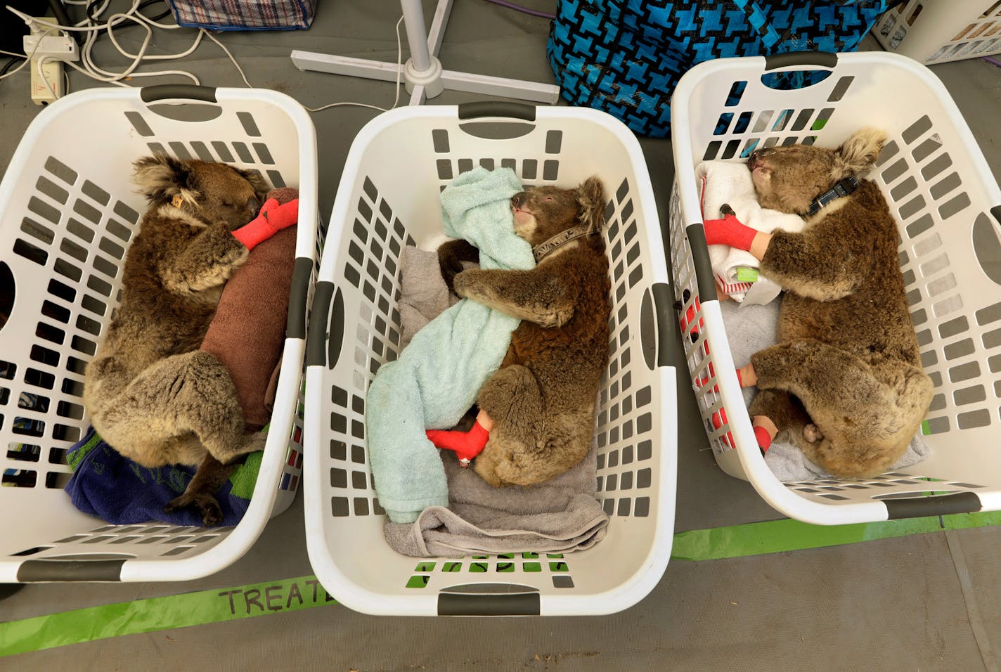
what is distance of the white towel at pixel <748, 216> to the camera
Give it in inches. Roughly 37 in from the viewpoint.
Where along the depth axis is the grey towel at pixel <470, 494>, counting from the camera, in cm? It's roughly 89 cm from the lens.
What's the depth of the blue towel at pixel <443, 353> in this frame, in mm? Around 867 mm.
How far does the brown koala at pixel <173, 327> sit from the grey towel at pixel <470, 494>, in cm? roughly 48 cm
